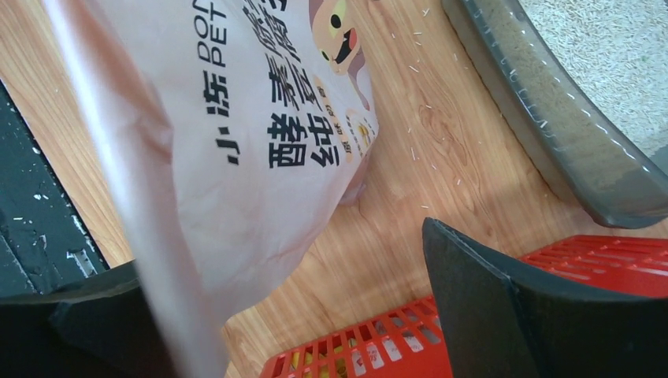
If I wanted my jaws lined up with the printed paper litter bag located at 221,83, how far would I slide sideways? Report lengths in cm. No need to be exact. Left by 3cm.
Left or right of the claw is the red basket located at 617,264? Right.
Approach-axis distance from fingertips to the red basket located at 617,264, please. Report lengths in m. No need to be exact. Around 0.05m.
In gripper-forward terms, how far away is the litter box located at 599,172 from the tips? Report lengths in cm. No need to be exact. Around 12cm.
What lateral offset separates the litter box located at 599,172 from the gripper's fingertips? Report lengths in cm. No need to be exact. Right by 24cm.
